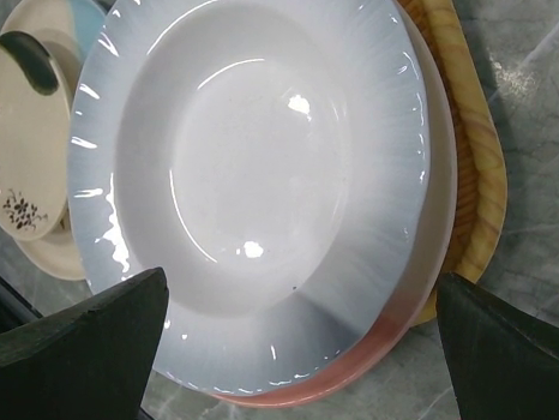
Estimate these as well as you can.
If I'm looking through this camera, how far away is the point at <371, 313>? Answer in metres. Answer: 0.147
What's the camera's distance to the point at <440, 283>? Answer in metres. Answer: 0.141
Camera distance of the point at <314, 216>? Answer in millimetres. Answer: 191
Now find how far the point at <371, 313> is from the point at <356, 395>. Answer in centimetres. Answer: 11.0
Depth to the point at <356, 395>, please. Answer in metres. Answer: 0.236
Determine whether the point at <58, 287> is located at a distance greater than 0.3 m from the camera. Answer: Yep.
